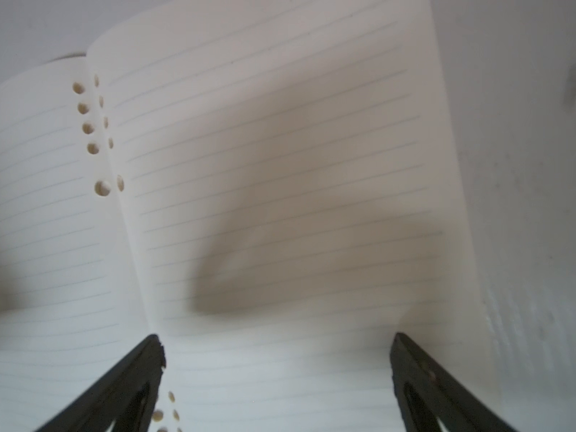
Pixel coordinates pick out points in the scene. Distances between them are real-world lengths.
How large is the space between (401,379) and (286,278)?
5.5 cm

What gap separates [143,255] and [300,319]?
8.5cm

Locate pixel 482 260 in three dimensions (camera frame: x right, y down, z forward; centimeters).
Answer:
(7.5, 1.6, 10.1)

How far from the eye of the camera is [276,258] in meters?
0.113

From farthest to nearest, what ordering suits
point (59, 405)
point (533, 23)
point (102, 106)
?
point (59, 405)
point (102, 106)
point (533, 23)

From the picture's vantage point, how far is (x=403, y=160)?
10.1 cm

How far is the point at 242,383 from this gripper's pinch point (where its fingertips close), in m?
0.041

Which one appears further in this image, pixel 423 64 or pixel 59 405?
pixel 59 405

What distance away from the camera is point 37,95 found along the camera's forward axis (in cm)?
12.2

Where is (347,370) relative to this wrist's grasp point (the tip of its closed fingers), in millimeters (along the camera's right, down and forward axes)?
(34, 15, 17)

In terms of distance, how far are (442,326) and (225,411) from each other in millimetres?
110

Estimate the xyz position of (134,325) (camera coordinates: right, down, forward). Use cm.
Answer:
(-8.4, 5.6, 12.5)

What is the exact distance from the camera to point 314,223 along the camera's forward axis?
10.9 cm

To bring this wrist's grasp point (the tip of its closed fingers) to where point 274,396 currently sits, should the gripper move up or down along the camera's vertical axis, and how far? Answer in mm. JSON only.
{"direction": "down", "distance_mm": 32}

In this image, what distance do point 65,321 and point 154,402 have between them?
90 millimetres

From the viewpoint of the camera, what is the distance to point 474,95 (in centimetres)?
9.6

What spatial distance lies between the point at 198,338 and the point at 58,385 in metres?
0.101

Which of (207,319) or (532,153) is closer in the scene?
(532,153)

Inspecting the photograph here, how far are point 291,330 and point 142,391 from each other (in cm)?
6.3

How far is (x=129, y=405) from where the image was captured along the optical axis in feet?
0.254

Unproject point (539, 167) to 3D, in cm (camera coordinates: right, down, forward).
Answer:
(9.1, -1.7, 9.6)

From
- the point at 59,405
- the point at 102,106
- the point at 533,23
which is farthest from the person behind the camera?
the point at 59,405

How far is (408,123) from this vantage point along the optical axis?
99 mm

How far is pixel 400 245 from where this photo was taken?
0.105m

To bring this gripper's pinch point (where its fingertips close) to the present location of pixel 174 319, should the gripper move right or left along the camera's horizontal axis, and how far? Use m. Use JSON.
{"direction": "left", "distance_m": 0.052}

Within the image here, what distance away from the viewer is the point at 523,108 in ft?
0.311

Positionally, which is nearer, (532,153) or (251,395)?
(532,153)
